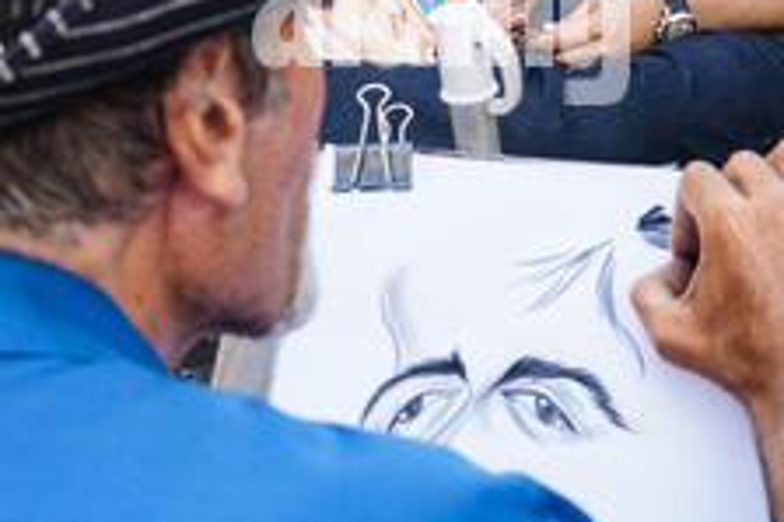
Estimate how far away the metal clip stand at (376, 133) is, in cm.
138.6
